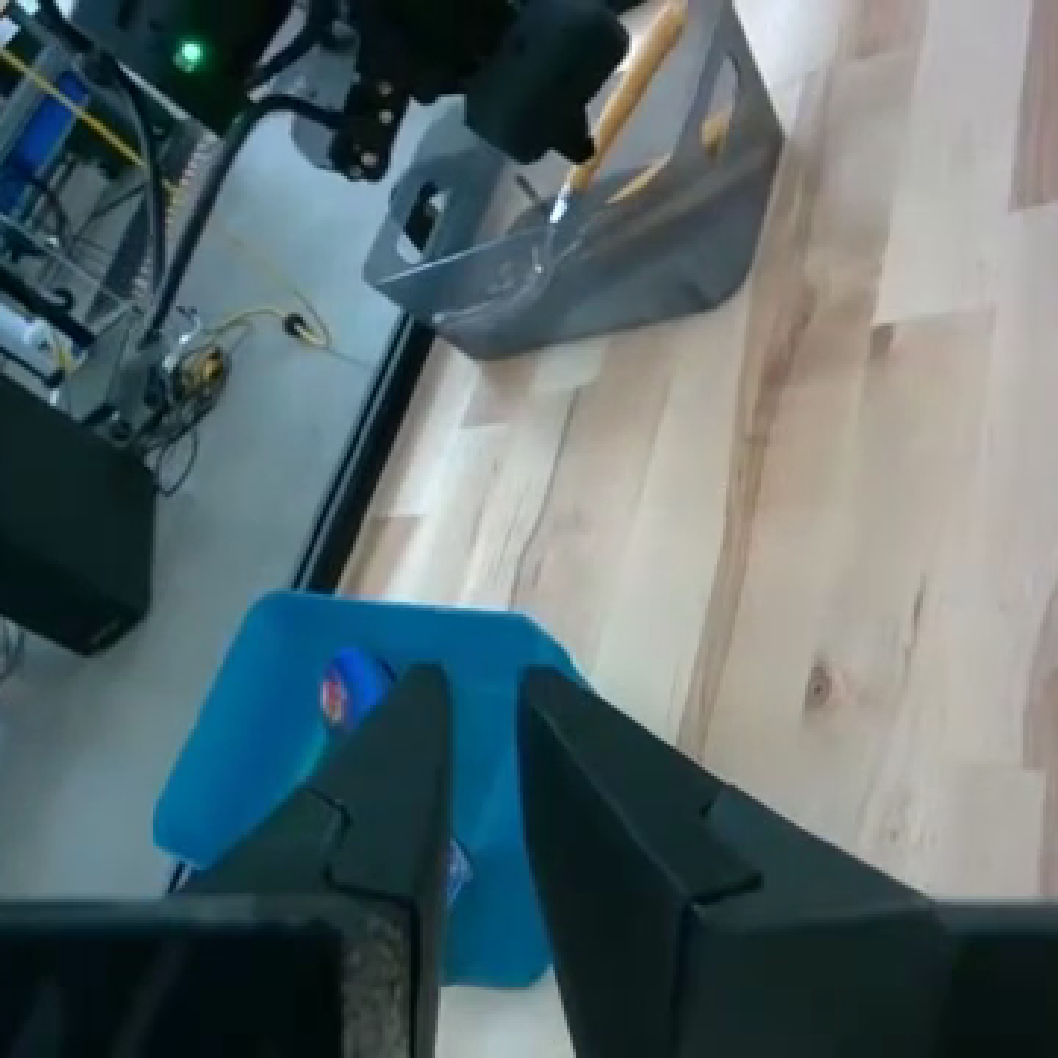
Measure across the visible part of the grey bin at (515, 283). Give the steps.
Actual size: about 20.6 cm
Edges: (386, 293), (777, 122)
Apparent size = sqrt((777 - 386)^2 + (293 - 122)^2) = 427 px
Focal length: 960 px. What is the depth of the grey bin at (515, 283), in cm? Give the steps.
Distance = focal length * actual size / apparent size = 960 * 20.6 / 427 = 46.3 cm
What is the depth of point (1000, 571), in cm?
29.9
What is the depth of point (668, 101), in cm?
48.2
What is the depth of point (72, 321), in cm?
356.0
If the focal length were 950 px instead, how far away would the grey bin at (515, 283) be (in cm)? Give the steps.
Distance = focal length * actual size / apparent size = 950 * 20.6 / 427 = 45.8 cm
